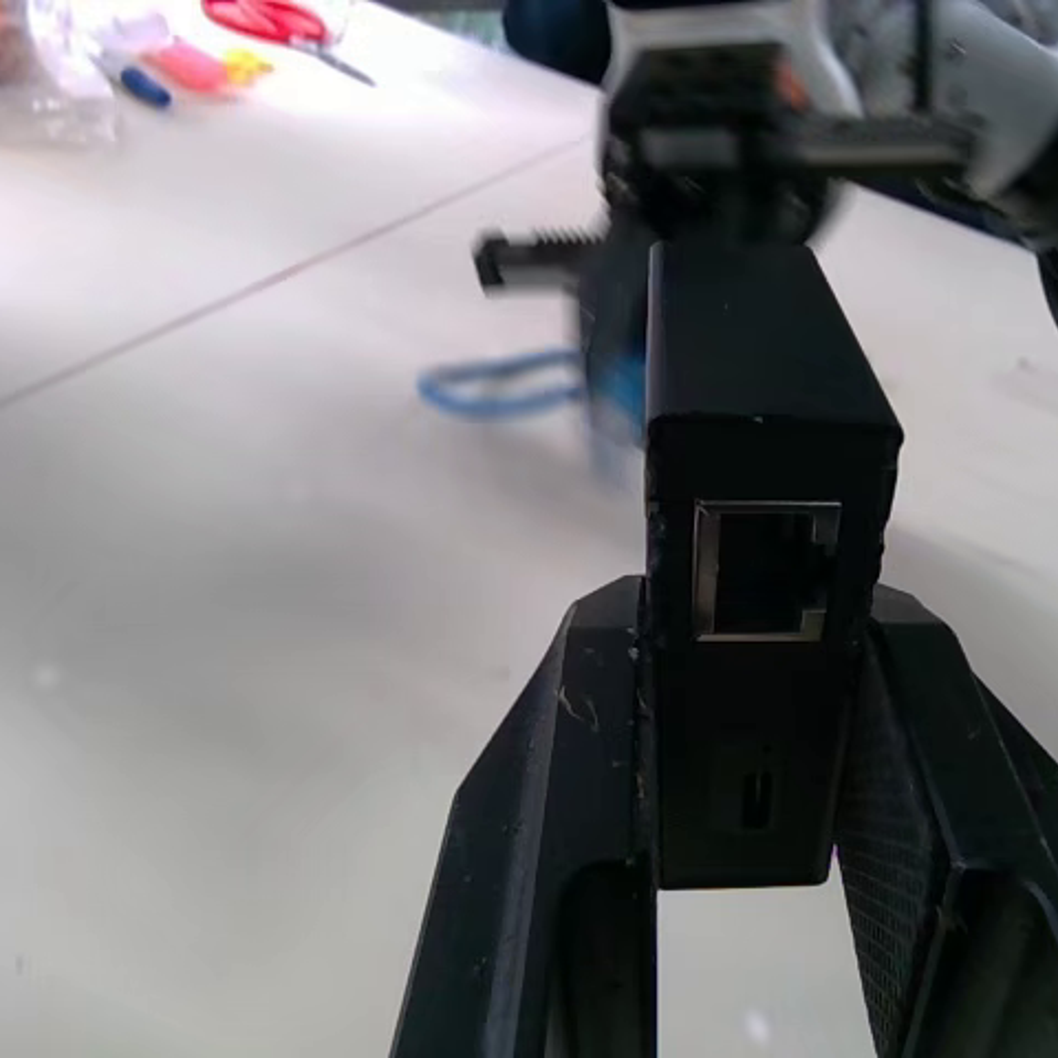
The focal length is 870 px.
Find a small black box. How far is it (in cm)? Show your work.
Position in the image: (757, 554)
Opposite edges: (649, 564), (878, 564)
Apparent span = 878 - 649 = 229 px
True span: about 2.0 cm
Depth = focal length * true span / apparent span = 870 * 2.0 / 229 = 7.6 cm
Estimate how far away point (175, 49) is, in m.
0.46
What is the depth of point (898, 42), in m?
0.22
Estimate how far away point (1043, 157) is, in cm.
23.3
